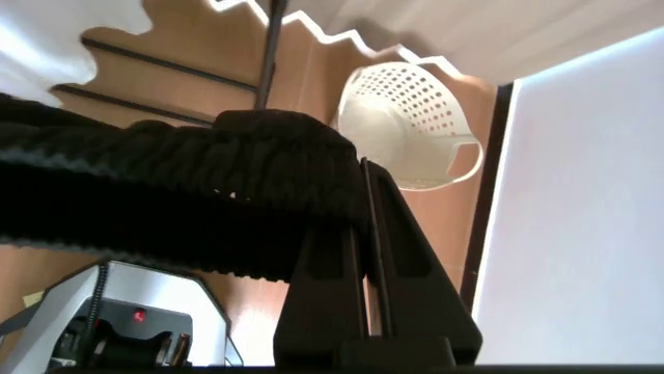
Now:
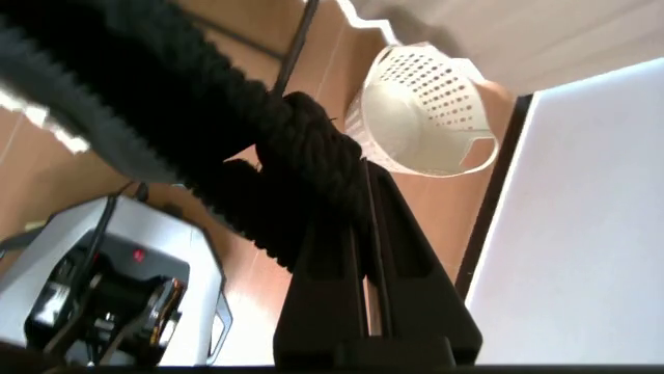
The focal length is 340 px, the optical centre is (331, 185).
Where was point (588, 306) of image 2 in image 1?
[594, 300]
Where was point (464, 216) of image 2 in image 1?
[461, 215]
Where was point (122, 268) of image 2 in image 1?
[125, 331]
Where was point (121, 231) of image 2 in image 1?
[118, 295]
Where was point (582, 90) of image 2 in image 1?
[561, 76]
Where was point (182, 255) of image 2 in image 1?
[182, 308]
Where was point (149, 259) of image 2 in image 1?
[150, 317]
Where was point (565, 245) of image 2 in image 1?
[564, 238]
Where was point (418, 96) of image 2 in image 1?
[397, 104]
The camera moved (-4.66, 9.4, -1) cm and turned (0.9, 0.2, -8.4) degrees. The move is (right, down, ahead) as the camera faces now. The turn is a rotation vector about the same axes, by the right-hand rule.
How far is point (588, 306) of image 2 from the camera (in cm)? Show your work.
In image 1: (594, 300)
Lens distortion: small
Without the rotation = (594, 300) rotated by (-0.9, -0.2, 8.4) degrees = (574, 343)
Shift in y = 343 - 306 = 37 px
Pixels from centre = 343 - 185 = 158 px
Depth = (focal length * move down - pixels from centre * move ahead) / shift = (340 * 9.4 - 158 * (-1)) / 37 = (3196 - (-158)) / 37 = 3354 / 37 = 90.6 cm
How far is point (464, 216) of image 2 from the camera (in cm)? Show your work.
In image 1: (461, 215)
Lens distortion: small
Without the rotation = (461, 215) rotated by (-0.9, -0.2, 8.4) degrees = (454, 239)
Shift in y = 239 - 216 = 23 px
Pixels from centre = 239 - 185 = 54 px
Depth = (focal length * move down - pixels from centre * move ahead) / shift = (340 * 9.4 - 54 * (-1)) / 23 = (3196 - (-54)) / 23 = 3250 / 23 = 141.3 cm
